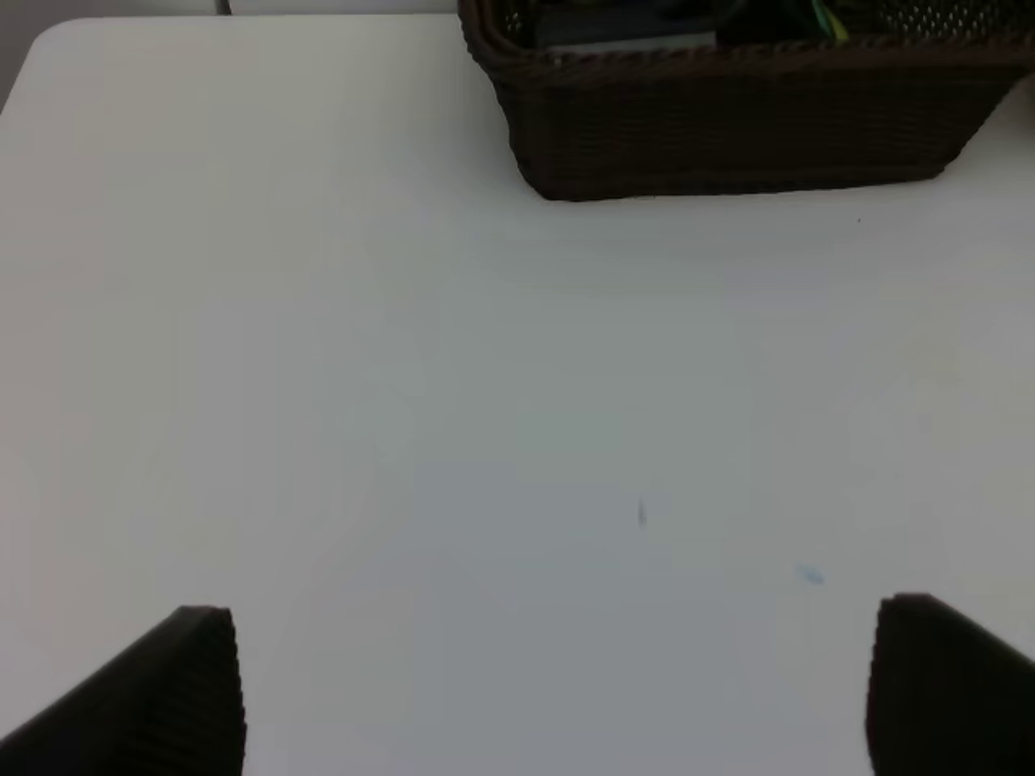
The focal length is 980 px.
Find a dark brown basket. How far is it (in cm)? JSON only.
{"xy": [882, 105], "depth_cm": 48.4}
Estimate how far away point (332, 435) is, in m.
0.445
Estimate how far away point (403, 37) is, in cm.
62.3
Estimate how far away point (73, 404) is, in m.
0.452
